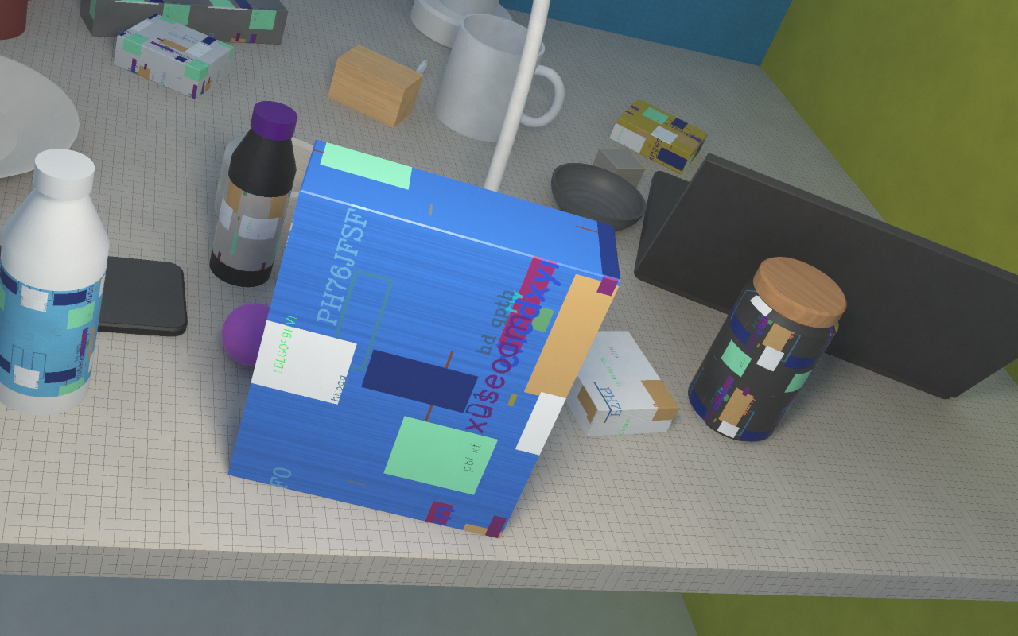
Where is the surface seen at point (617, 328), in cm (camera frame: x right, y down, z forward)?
(9.1, 0.9, 95.3)

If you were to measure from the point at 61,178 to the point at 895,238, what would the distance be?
585mm

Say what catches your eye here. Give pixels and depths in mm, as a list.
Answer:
- box [619,389]: 840 mm
- block [374,86]: 1086 mm

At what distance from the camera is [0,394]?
67.5 cm

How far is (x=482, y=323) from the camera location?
2.033 ft

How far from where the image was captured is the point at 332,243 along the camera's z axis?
0.590m

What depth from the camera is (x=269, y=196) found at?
2.600 feet

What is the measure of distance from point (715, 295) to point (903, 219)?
38.4cm

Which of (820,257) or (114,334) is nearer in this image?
(114,334)

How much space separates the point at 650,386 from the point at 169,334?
0.348 m

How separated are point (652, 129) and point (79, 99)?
0.583 metres

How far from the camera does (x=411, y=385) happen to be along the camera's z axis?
64.6cm

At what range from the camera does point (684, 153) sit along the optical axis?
47.80 inches

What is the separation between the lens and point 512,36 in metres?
1.160

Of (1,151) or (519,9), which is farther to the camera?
(519,9)

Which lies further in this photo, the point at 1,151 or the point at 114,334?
the point at 1,151

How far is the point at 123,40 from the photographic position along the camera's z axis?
101.0cm

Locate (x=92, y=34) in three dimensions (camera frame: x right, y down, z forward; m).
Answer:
(-0.385, -0.262, 1.052)
